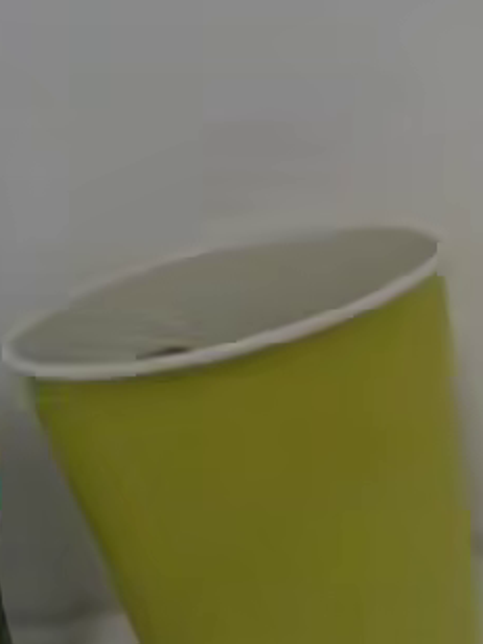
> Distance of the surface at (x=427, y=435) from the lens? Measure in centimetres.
The surface at (x=427, y=435) has a depth from the camera of 33.9 centimetres.
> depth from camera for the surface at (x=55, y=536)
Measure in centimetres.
The distance from the camera to the surface at (x=55, y=536) is 57.5 centimetres.
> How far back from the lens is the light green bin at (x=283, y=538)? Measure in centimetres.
Looking through the camera, the light green bin at (x=283, y=538) is about 32.0 centimetres away.
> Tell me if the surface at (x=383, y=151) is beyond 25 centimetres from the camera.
yes
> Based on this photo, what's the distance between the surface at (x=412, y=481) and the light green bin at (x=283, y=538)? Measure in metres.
The actual distance between the surface at (x=412, y=481) and the light green bin at (x=283, y=538) is close to 0.059 metres.
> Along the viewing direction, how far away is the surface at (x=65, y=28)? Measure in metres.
The surface at (x=65, y=28) lies at roughly 0.455 metres from the camera.
